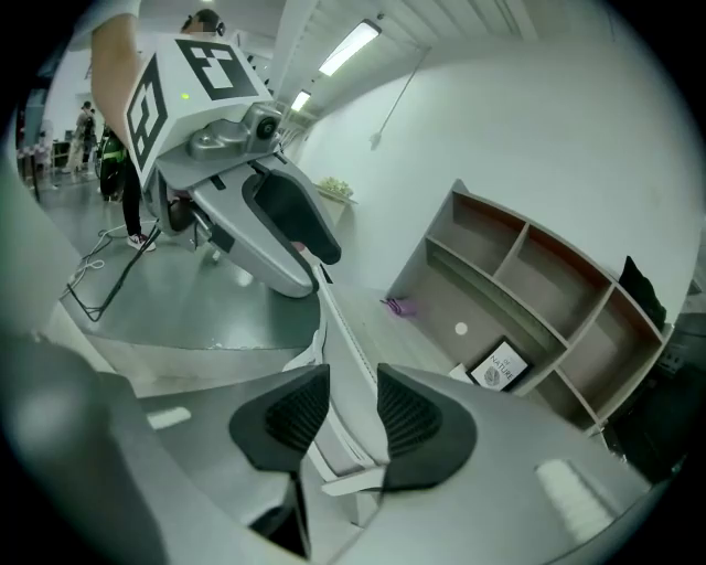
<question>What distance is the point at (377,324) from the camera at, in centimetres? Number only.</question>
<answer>58.7</answer>
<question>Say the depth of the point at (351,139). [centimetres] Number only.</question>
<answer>150.0</answer>
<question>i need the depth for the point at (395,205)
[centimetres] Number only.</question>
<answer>93.8</answer>
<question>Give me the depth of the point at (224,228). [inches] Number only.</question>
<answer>2.8</answer>
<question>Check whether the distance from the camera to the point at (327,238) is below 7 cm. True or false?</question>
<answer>false</answer>
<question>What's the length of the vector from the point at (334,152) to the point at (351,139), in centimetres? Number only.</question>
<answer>35.3</answer>
